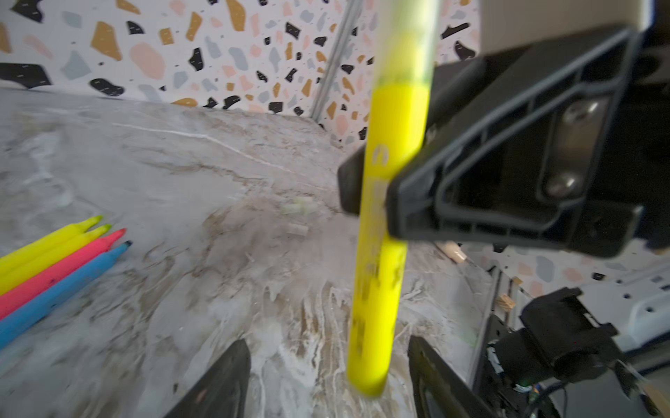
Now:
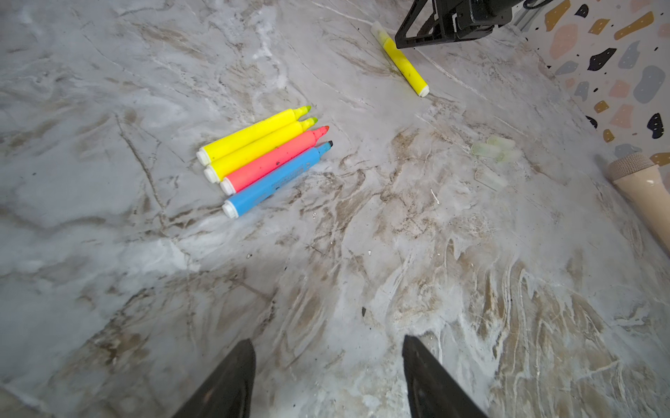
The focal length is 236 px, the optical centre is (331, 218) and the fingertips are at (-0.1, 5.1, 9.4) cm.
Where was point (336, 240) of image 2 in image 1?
[140, 331]
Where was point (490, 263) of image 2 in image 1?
[303, 292]
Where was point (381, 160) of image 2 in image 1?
[192, 242]
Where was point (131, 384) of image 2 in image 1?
out of view
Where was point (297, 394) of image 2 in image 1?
out of view
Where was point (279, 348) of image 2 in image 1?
out of view
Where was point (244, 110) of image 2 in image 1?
[8, 237]
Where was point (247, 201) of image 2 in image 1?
[4, 333]
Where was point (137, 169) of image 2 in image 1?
out of view
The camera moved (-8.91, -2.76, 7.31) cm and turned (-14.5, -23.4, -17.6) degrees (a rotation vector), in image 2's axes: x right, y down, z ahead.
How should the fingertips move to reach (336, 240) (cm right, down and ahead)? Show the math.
Same point in image 1: (140, 331)
Lens distortion: small
With the camera's turn undone = (140, 331) rotated by (14.5, 23.4, 17.6) degrees = (260, 216)
Disparity in x = 260 - 336 = -76 px
Pixels from centre = 260 - 331 = -71 px
Depth = (focal length * move right - pixels from centre * move ahead) / disparity = (236 * (-8.91) - (-71) * 7.31) / (-76) = (-2102.76 - (-519.01)) / (-76) = -1583.75 / (-76) = 20.8 cm
Right of the camera = (x - centre x) * depth / focal length = (336 - 331) * 20.8 / 236 = 0.4 cm
Down from the camera = (y - centre y) * depth / focal length = (240 - 218) * 20.8 / 236 = 1.9 cm
From the fingertips = (right, down, depth) - fingertips = (0.4, 1.9, 20.8) - (-0.1, 5.1, 9.4) = (0.5, -3.2, 11.4) cm
Between the fingers? no
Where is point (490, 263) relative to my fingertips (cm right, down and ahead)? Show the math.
Same point in image 1: (303, 292)
Lens distortion: small
With the camera's turn undone = (303, 292) rotated by (14.5, 23.4, 17.6) degrees = (388, 234)
Disparity in x = 388 - 490 = -102 px
Pixels from centre = 388 - 331 = 57 px
Depth = (focal length * move right - pixels from centre * move ahead) / disparity = (236 * (-8.91) - 57 * 7.31) / (-102) = (-2102.76 - 416.67) / (-102) = -2519.43 / (-102) = 24.7 cm
Right of the camera ≈ 16.7 cm
Down from the camera ≈ 4.3 cm
From the fingertips = (right, down, depth) - fingertips = (16.7, 4.3, 24.7) - (-0.1, 5.1, 9.4) = (16.8, -0.8, 15.3) cm
Between the fingers? no
